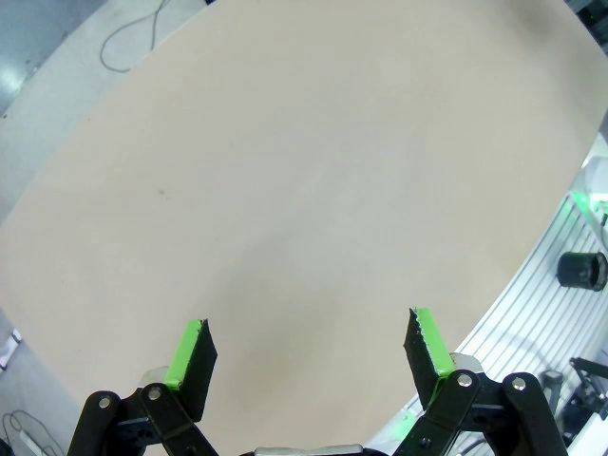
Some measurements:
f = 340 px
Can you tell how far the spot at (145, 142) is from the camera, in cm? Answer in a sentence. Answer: The camera is separated from the spot at (145, 142) by 41.0 cm.
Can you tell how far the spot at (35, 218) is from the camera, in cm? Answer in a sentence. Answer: The camera is separated from the spot at (35, 218) by 39.3 cm.
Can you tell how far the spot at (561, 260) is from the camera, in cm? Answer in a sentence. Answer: The camera is separated from the spot at (561, 260) by 61.2 cm.
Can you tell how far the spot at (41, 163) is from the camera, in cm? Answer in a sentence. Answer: The camera is separated from the spot at (41, 163) by 125.7 cm.
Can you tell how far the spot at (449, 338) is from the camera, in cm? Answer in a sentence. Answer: The camera is separated from the spot at (449, 338) by 44.5 cm.
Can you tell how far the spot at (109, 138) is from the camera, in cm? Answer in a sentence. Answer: The camera is separated from the spot at (109, 138) by 40.5 cm.
